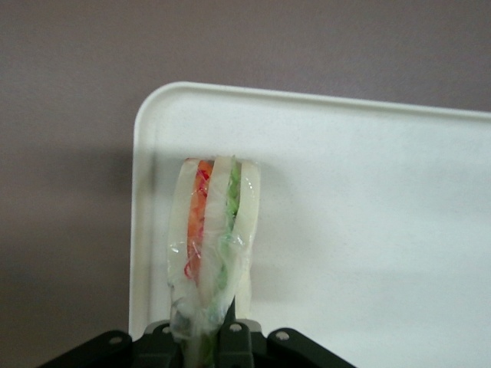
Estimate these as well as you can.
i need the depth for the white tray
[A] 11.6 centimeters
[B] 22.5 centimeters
[B]
